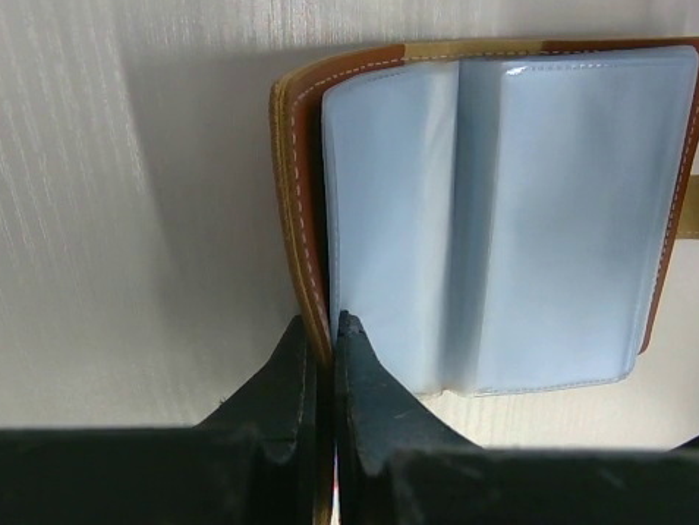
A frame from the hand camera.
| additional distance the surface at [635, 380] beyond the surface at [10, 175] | 0.14 m |
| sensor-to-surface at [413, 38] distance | 0.14 m |
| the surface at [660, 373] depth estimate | 0.26 m |
